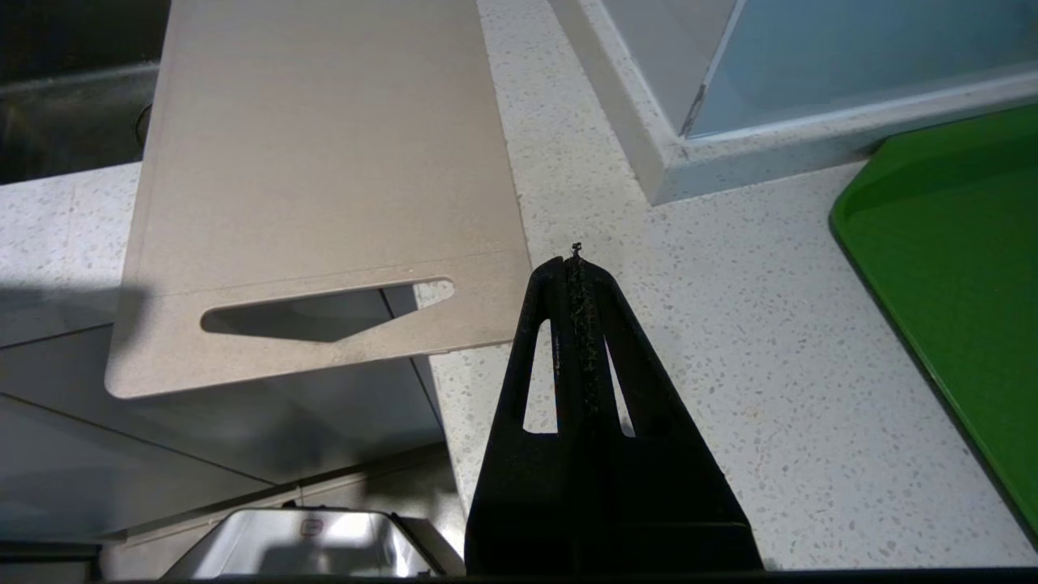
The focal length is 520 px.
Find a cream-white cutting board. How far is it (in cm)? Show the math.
Location: (325, 162)
Edge pixels: (137, 199), (516, 199)
Apparent size = 516 - 137 = 379 px
Real size ~ 24.5 cm
Distance from the camera = focal length * real size / apparent size = 520 * 24.5 / 379 = 33.6 cm
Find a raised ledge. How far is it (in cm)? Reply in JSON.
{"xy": [641, 138], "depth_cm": 34.7}
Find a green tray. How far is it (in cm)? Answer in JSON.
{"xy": [948, 268], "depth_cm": 34.6}
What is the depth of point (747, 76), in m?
0.30
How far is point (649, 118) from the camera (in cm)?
34.2
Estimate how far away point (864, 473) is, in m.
0.28
